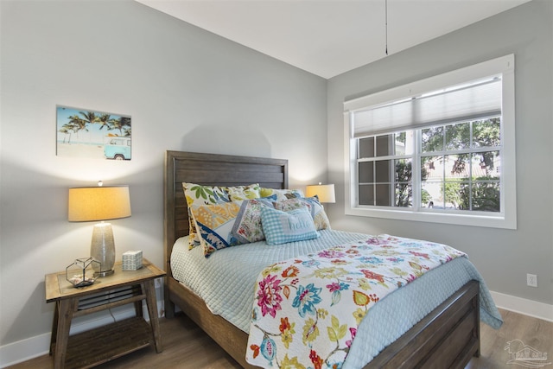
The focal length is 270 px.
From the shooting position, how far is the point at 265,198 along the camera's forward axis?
2564 millimetres

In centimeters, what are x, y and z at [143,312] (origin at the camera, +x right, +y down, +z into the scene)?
(-114, 110, 233)

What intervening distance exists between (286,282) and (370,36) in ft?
9.14

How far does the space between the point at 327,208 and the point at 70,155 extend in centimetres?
315

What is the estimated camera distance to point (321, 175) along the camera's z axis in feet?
13.3

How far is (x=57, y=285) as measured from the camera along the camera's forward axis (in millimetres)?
1693

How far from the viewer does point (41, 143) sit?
1.93 m

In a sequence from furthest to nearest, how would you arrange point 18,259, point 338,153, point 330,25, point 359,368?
point 338,153, point 330,25, point 18,259, point 359,368

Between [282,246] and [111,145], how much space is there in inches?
63.5

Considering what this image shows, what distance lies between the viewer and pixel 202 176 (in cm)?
268

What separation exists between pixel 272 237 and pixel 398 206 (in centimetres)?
206

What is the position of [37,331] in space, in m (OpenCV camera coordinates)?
(-1.67, 1.03, 1.90)

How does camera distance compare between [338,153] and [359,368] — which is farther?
[338,153]

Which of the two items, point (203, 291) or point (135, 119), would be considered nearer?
point (203, 291)

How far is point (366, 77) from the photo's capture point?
11.9 feet

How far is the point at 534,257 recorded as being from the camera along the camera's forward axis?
7.86ft

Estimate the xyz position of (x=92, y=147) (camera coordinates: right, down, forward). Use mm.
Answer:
(-1449, -292, 2125)

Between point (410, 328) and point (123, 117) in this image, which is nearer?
point (410, 328)

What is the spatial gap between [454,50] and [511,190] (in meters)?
1.54

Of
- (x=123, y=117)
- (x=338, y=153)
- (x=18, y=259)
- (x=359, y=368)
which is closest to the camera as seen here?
(x=359, y=368)

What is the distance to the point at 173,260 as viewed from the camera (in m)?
2.32

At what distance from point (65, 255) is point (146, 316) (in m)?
0.83

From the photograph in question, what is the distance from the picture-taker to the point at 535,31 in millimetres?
2367
